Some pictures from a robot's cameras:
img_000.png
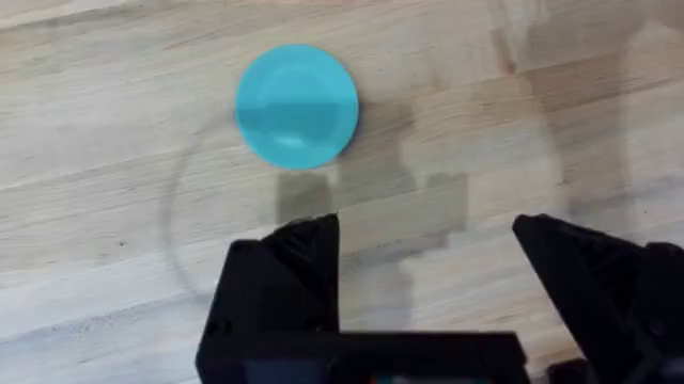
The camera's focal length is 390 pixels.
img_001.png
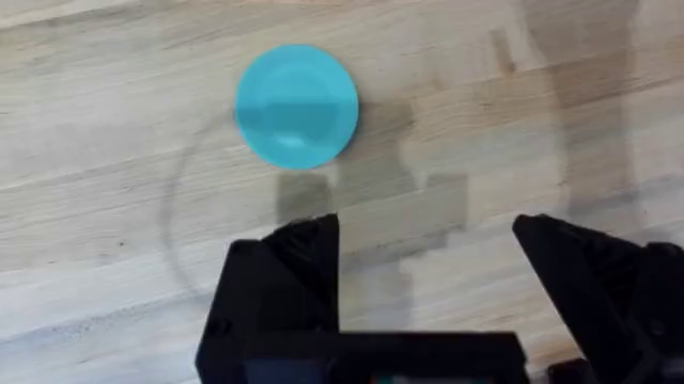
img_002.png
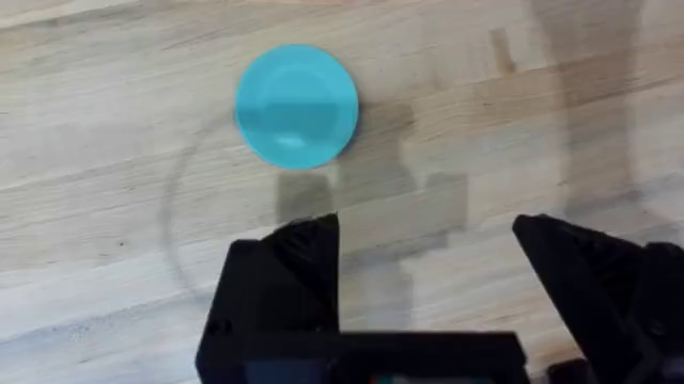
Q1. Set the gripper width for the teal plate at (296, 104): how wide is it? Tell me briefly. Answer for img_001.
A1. Approximately 11.7 cm.

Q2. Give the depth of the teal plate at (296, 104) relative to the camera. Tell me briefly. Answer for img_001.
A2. The camera is 37.1 cm from the teal plate at (296, 104).

